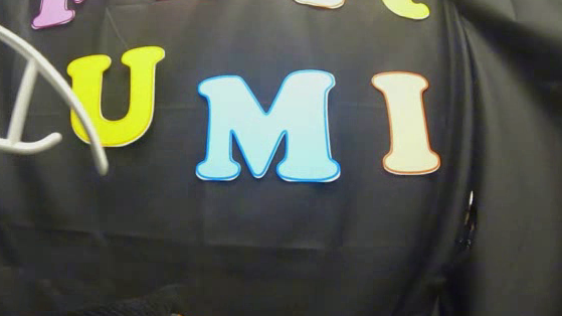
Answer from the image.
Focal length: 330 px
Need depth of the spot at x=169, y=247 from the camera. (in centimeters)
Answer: 71.0
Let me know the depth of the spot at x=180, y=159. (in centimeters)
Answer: 74.7
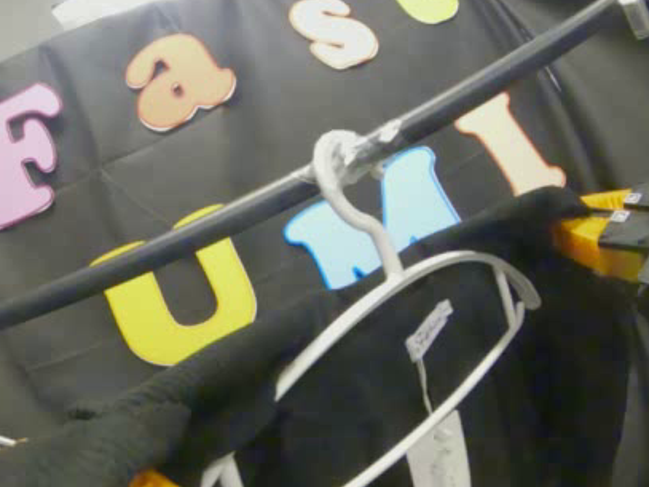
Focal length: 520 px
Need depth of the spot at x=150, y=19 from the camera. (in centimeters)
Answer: 115.1
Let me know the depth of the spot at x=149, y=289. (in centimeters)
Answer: 99.7
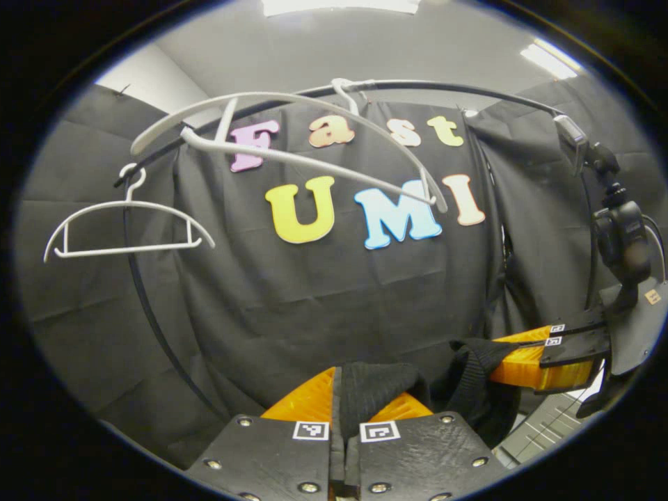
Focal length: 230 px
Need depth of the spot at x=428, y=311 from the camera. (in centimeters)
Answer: 75.7
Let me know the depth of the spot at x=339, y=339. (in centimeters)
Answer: 75.0
